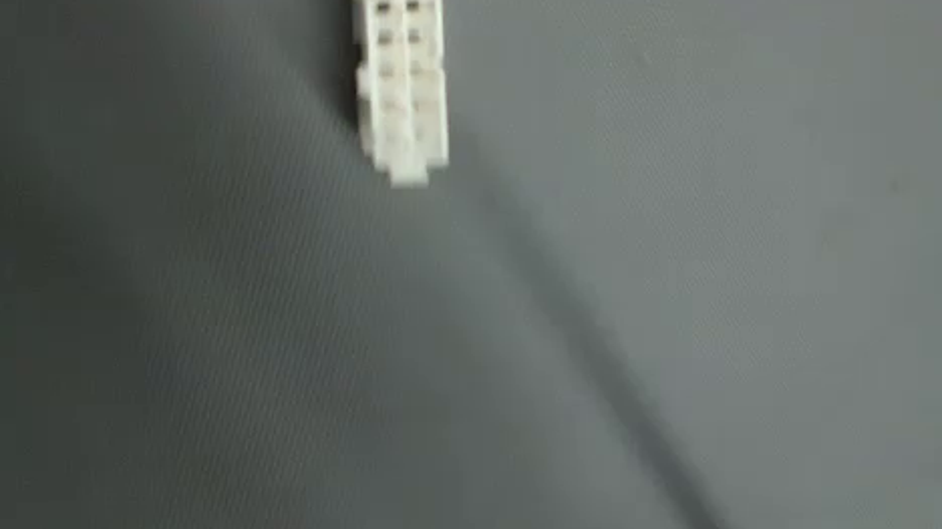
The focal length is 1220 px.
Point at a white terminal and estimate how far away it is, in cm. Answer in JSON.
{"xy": [397, 67], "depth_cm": 16.5}
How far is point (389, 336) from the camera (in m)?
0.194
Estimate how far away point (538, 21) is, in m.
0.187
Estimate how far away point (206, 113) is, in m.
0.181
